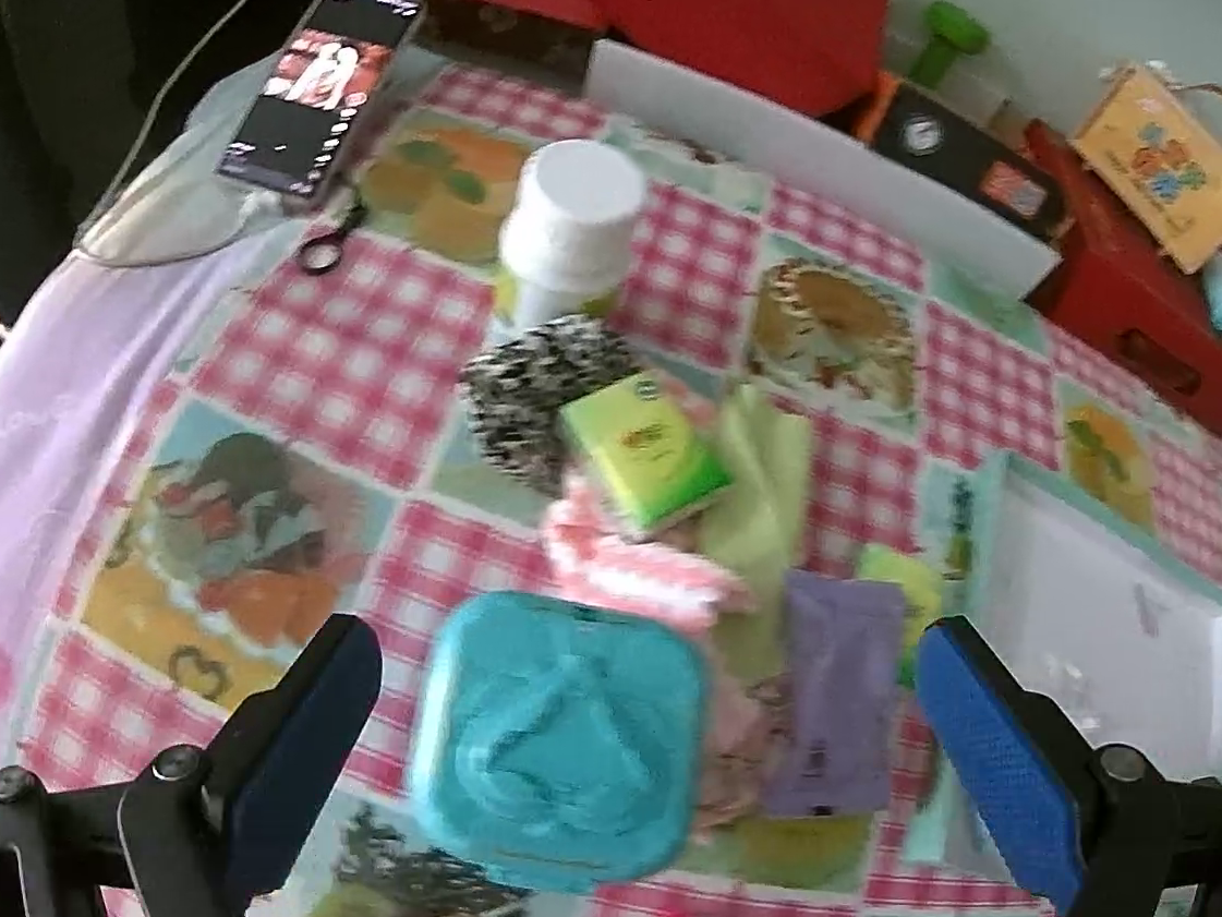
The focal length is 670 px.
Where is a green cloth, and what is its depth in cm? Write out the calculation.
Pixel: (752, 530)
Edge pixels: (699, 528), (802, 541)
Apparent size = √((802 - 699)² + (541 - 528)²) = 104 px
True size ≈ 4.6 cm
Depth = focal length · true size / apparent size = 670 · 4.6 / 104 = 29.6 cm
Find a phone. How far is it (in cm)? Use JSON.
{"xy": [298, 131], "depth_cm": 32.8}
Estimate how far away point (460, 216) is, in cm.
35.8
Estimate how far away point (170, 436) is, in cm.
24.9
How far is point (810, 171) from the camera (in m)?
0.471
